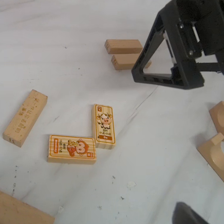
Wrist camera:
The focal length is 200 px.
### Could you estimate how far the point at 197,6 is from the camera? Answer in inches. Leave out the unit.
6.6

### What depth would a depth sensor at the camera report for the point at 11,186? Answer in inches. Leave out the unit.
8.2

### If I'm looking through this camera, how far away is the plain bar located at 17,216? Answer in inches. Leave out the unit.
7.4

### I need to know which of the point at 119,132 and the point at 15,219 is farther from the camera.
point at 119,132

### What's the z-distance of the point at 182,4 from the camera? Answer in inches. Leave out the unit.
6.6

### Estimate the distance that separates the plain bar located at 17,216 and the point at 182,4. Answer in inches. Leave out the unit.
9.1

